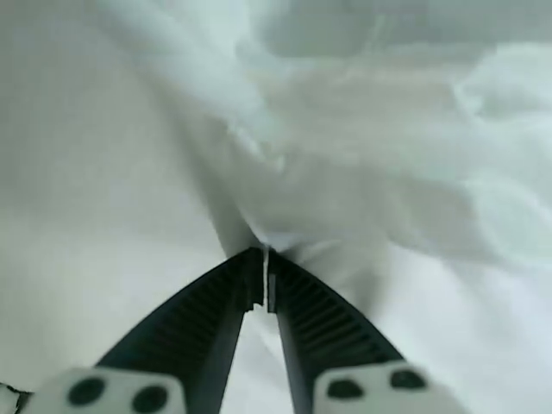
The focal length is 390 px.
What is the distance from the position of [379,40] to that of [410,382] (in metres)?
0.078

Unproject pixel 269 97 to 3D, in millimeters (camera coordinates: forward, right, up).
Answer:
(108, -4, 30)

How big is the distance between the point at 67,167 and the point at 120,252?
33 millimetres

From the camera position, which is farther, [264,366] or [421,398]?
[264,366]

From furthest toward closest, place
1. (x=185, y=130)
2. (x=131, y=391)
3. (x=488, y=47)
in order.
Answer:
(x=185, y=130), (x=488, y=47), (x=131, y=391)

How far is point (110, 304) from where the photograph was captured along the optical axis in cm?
14.5

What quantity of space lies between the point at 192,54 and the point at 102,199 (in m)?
0.055

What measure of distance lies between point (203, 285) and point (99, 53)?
0.068 m

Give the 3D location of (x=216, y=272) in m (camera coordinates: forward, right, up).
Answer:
(0.117, -0.020, -0.020)

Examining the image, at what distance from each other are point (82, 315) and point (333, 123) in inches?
4.69

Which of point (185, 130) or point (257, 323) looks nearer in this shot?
point (185, 130)

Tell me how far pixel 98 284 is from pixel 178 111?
0.238ft

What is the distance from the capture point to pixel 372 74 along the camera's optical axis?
0.331 ft

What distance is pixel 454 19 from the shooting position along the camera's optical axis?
0.090 m

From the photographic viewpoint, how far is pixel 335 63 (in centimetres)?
10.1

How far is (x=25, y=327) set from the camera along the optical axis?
15.9 centimetres

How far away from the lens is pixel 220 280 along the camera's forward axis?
0.113 metres

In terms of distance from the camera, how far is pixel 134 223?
0.129 metres

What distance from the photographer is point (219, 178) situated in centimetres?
12.2

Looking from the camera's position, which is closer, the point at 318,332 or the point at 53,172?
the point at 318,332

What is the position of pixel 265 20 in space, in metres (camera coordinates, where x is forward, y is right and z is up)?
(0.096, -0.005, 0.046)

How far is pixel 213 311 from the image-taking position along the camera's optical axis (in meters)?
0.101

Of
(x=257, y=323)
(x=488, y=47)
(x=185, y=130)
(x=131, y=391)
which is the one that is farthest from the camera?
(x=257, y=323)
